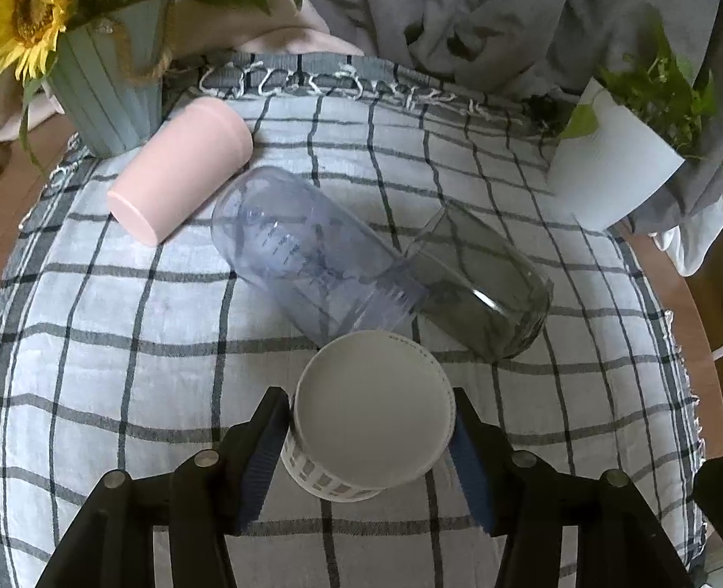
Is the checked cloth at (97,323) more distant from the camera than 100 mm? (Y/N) Y
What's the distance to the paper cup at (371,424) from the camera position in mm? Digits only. 92
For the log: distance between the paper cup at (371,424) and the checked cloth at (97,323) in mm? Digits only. 199
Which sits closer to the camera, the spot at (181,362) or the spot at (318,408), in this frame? spot at (318,408)
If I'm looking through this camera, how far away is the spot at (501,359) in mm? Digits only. 216
